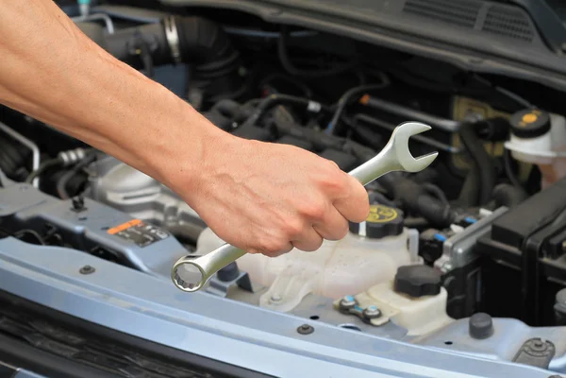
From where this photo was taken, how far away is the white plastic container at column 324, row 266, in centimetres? The camera is 136.1 centimetres from the white plastic container at column 324, row 266.
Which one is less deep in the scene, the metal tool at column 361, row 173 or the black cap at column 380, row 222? It's the metal tool.
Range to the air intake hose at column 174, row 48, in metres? The air intake hose at column 174, row 48 sits about 1.816 metres away.
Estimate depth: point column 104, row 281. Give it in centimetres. That's 131.7 centimetres.
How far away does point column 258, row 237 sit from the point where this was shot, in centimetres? That's 104.6 centimetres.
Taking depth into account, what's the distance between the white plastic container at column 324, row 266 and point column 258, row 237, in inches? My estimate is 12.8 inches.
